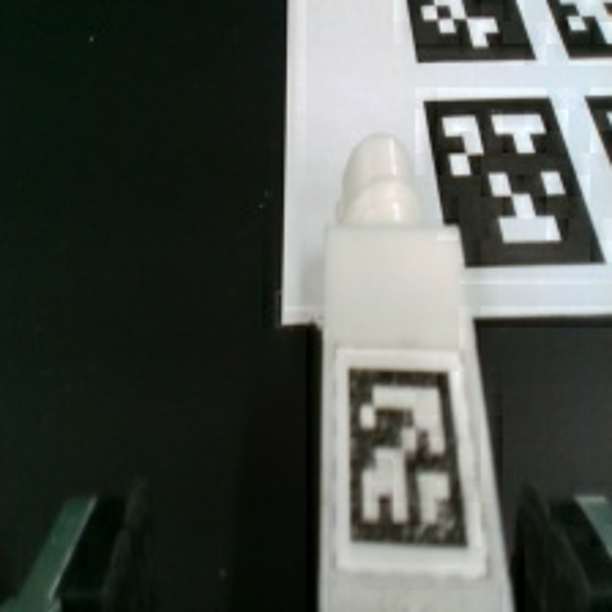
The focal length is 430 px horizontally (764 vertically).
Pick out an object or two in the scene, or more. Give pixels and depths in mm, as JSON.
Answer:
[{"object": "marker board", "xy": [356, 83], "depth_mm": 169}]

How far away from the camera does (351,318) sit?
9.1 centimetres

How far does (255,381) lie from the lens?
0.390 feet

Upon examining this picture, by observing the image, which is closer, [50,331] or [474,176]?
[50,331]

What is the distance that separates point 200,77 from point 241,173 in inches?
1.51

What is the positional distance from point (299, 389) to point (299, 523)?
22mm

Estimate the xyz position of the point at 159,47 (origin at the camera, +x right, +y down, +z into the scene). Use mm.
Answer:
(-63, -59, 181)

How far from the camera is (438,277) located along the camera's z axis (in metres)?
0.092

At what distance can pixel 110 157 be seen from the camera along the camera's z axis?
0.510 feet

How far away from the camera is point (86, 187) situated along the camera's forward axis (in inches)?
5.89

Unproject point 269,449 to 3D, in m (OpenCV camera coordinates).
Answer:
(-0.011, 0.022, 0.111)

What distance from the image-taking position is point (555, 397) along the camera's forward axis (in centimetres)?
11.5

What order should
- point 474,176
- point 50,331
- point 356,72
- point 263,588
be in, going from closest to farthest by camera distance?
point 263,588 < point 50,331 < point 474,176 < point 356,72

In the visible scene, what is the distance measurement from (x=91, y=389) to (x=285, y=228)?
62 mm

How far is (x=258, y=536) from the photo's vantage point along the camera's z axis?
0.336ft

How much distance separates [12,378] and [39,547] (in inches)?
1.32

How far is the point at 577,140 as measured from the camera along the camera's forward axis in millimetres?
154
